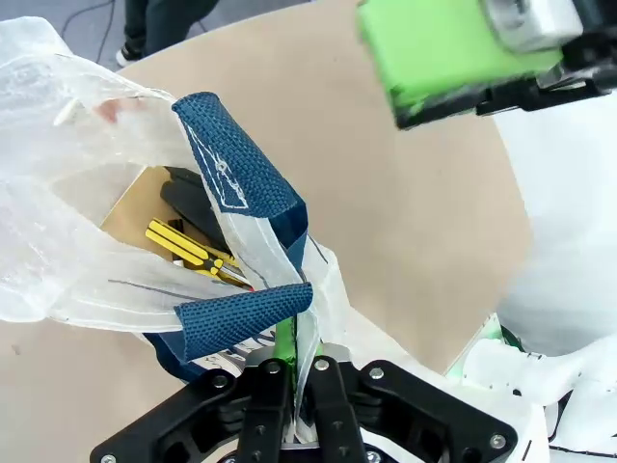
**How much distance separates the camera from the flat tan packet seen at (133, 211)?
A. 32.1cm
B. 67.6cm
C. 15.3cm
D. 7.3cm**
A.

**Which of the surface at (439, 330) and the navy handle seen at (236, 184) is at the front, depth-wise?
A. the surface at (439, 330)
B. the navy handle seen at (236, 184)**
B.

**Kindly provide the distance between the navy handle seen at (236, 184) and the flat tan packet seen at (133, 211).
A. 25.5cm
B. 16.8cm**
A.

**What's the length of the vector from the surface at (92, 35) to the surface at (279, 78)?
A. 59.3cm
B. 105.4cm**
B.

